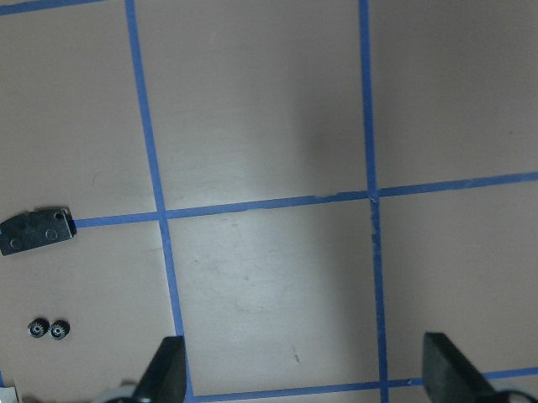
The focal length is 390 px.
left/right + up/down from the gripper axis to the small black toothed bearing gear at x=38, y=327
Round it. left by 30 centimetres and down by 13 centimetres
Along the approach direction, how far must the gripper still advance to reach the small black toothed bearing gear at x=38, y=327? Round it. ~30 centimetres
